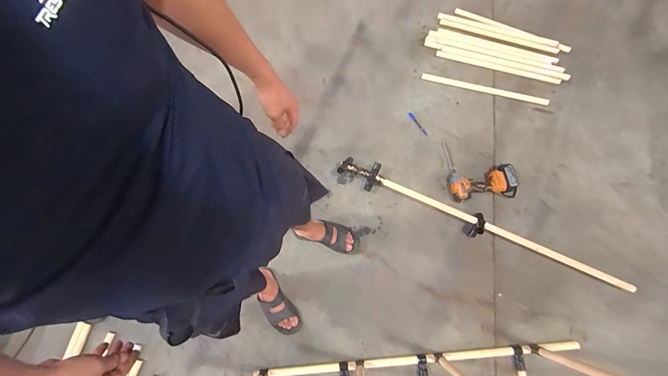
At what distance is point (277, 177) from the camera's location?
52.6 cm

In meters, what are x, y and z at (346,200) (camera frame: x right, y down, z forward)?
(0.055, 0.053, 1.384)

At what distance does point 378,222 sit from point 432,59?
33.92 inches

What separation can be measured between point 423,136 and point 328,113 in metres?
0.46

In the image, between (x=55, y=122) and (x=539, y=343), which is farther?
(x=539, y=343)

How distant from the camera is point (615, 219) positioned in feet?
4.35

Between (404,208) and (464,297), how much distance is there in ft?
1.39

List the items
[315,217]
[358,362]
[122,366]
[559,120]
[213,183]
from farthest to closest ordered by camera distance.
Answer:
[559,120] → [315,217] → [358,362] → [122,366] → [213,183]

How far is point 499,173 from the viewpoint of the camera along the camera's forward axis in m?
1.36

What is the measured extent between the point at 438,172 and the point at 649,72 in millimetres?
1232

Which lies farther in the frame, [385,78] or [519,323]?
[385,78]

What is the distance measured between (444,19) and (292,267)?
1.44m

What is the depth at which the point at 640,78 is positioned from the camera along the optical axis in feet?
5.19

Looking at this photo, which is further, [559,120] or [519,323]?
[559,120]

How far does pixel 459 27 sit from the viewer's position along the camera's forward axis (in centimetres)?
160.2

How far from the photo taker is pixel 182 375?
1205 mm

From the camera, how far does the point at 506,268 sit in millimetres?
1285

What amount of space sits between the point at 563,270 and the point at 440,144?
2.315ft

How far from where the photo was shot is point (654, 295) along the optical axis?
49.05 inches

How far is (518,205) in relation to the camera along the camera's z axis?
134.5cm

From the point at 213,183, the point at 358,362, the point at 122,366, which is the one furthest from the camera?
the point at 358,362

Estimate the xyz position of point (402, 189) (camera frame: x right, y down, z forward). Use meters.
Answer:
(0.291, 0.005, 1.346)

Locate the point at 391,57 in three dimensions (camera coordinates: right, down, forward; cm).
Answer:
(28.9, -65.9, 159.5)
